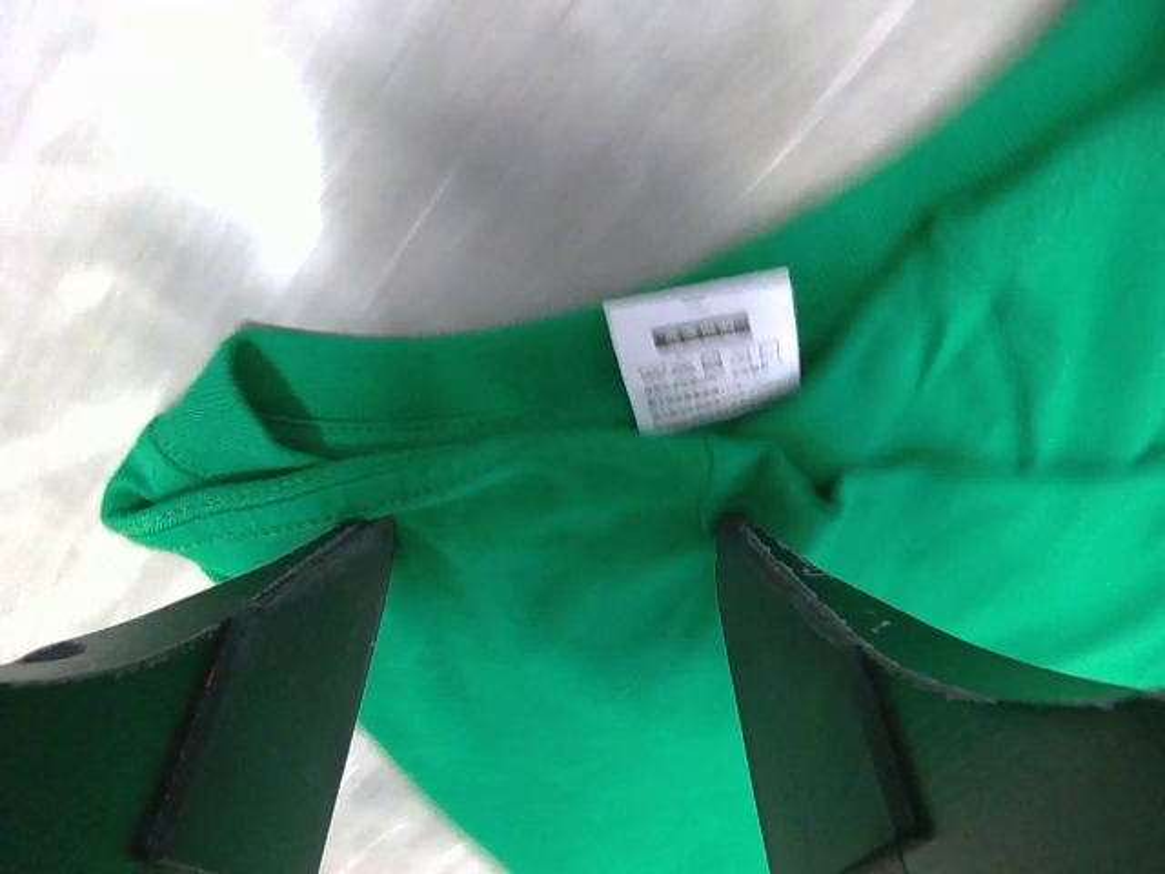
how wide would u say the label at (x=705, y=354) is
In cm, please. Leave out the unit. -> 3.1
Now find how far the label at (x=705, y=354) is from the green t-shirt at (x=965, y=456). In cm, please. Leave out the unit. -> 6.1
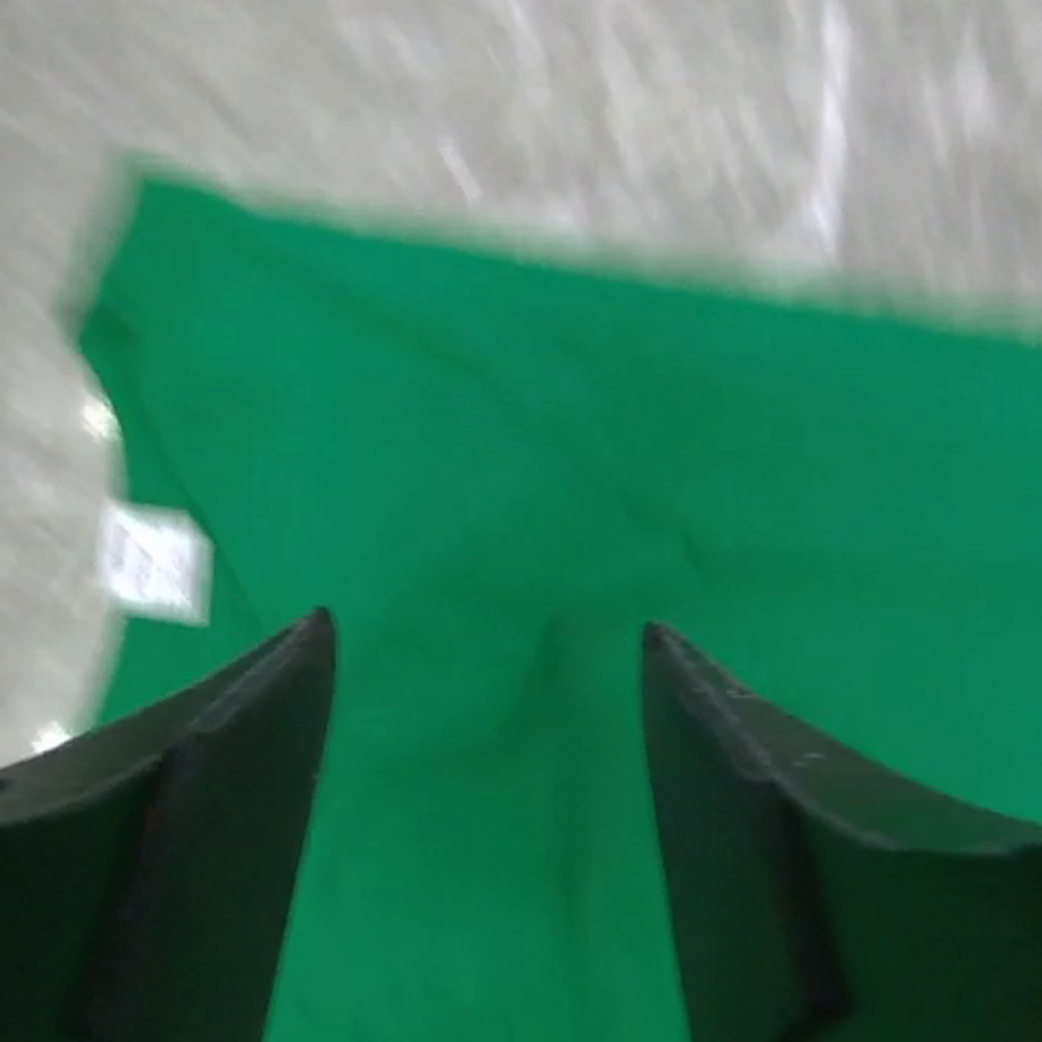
Now find how far the label at (x=157, y=557) is from the green t-shirt at (x=943, y=539). In cm, please. Leave out the unit. -> 30.2
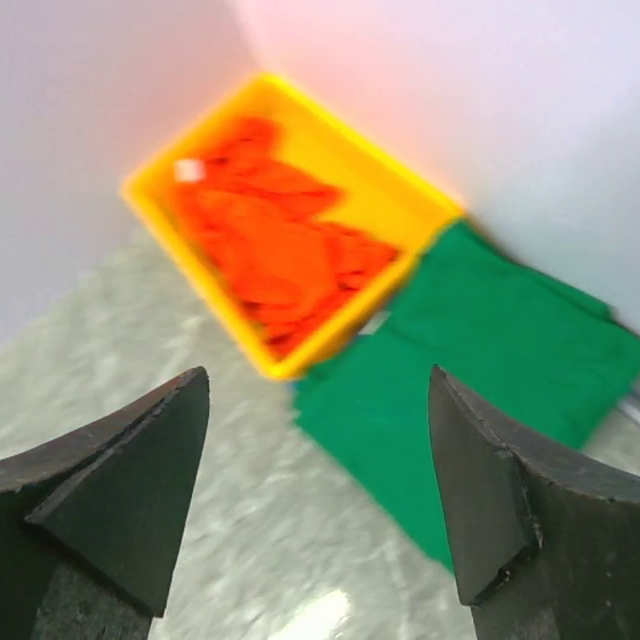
Now find how far the cloth at (x=290, y=266) is from the yellow bin at (x=387, y=203). In cm, please. Leave out the unit. -> 13.8
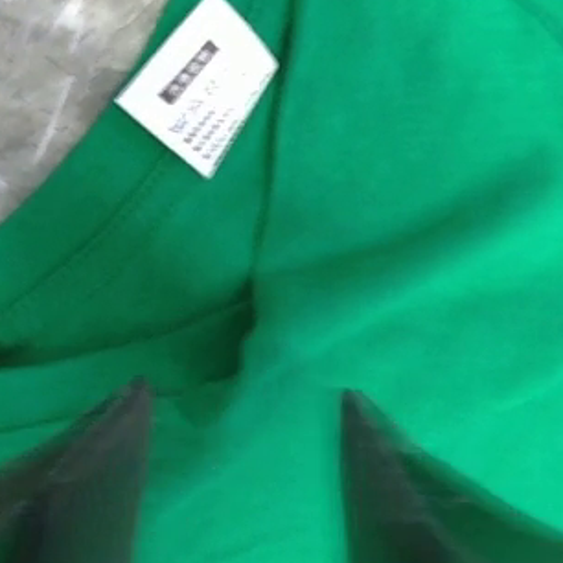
Now find how far the green t-shirt at (x=517, y=205) is from the label at (x=194, y=94). In cm, please. Leave out the unit. -> 11.2
